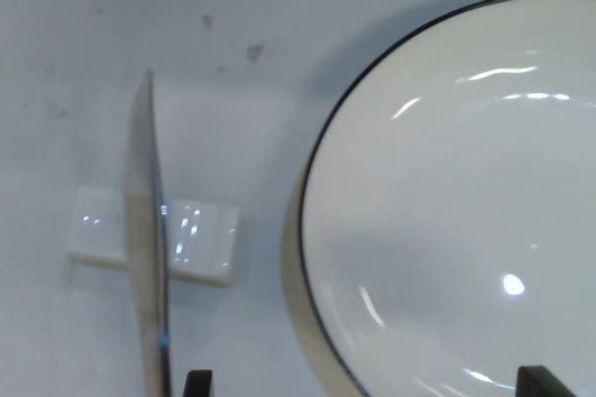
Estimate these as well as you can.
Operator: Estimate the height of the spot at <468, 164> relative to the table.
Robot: 0.0 inches
